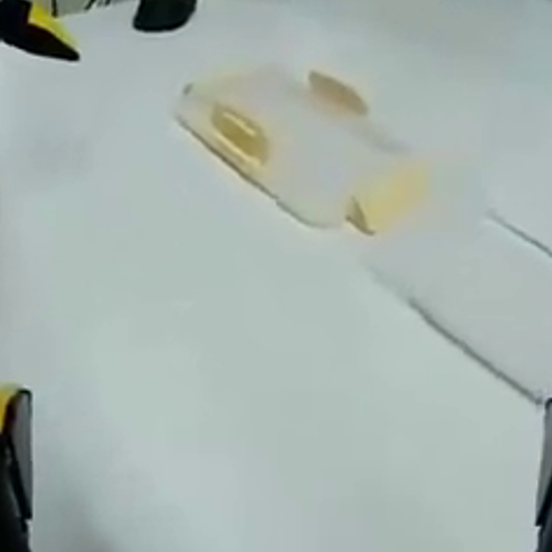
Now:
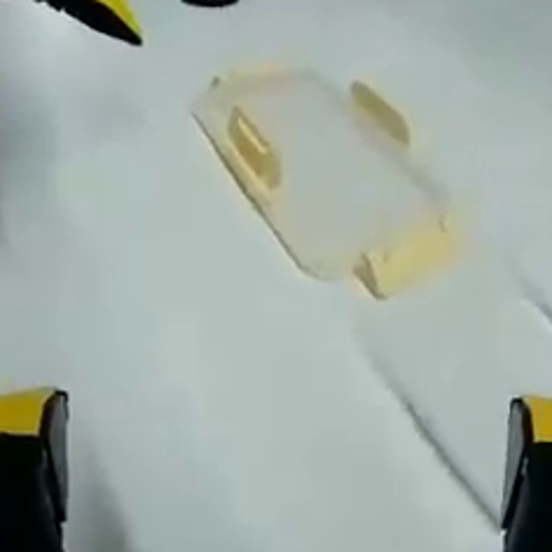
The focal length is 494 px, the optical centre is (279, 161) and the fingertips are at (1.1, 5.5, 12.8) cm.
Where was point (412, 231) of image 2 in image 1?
[385, 181]
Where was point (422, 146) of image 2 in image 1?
[378, 115]
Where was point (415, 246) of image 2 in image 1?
[390, 192]
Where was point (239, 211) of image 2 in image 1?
[235, 187]
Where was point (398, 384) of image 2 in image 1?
[402, 291]
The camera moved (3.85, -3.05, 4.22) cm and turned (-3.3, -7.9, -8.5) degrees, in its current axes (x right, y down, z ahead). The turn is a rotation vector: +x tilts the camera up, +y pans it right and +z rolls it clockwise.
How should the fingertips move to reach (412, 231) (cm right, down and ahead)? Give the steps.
Match in image 1: (385, 181)
Lens distortion: small
Corrected for the turn = (385, 181) rotated by (3.3, 7.9, 8.5) degrees = (456, 174)
Shift in y = 174 - 231 = -57 px
Pixels from centre = 174 - 161 = 13 px
Depth = (focal length × move down - pixels from centre × move ahead) / shift = (494 × (-3.05) - 13 × 4.22) / (-57) = (-1506.7 - 54.86) / (-57) = -1561.56 / (-57) = 27.4 cm
Right of the camera ≈ 7.6 cm
Down from the camera ≈ 4.0 cm
Offset = (right, down, depth) - fingertips = (7.6, 4.0, 27.4) - (1.1, 5.5, 12.8) = (6.5, -1.5, 14.6) cm
Between the fingers? no
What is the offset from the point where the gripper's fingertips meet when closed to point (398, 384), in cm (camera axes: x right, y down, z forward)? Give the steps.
Match in image 1: (402, 291)
Lens distortion: too large to triangulate
Depth ≈ 20.0 cm
Right of the camera ≈ 5.3 cm
Down from the camera ≈ 10.0 cm
Offset = (right, down, depth) - fingertips = (5.3, 10.0, 20.0) - (1.1, 5.5, 12.8) = (4.2, 4.5, 7.2) cm
Between the fingers? no
